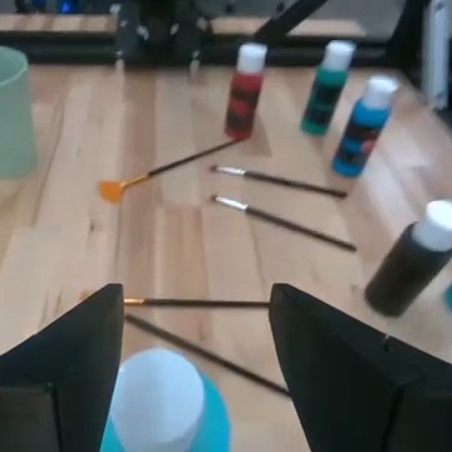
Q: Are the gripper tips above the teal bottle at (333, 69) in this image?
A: No.
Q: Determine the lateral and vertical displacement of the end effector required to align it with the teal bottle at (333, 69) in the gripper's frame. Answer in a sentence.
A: In the gripper's own frame, pointing the fingers straight at the teal bottle at (333, 69) calls for a shift of 167 mm right and 69 mm up.
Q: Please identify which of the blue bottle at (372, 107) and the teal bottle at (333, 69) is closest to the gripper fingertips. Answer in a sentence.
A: The closer one is the blue bottle.
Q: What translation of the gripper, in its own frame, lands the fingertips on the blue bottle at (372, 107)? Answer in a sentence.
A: Move 183 mm right, 34 mm up and 303 mm forward.
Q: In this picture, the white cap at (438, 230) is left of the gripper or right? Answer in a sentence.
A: Pretty sure it's right.
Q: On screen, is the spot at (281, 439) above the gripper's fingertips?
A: No.
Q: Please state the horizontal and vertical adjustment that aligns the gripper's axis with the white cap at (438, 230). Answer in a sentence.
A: The sideways and vertical offset from the gripper's axis to the white cap at (438, 230) is 162 mm right and 32 mm down.
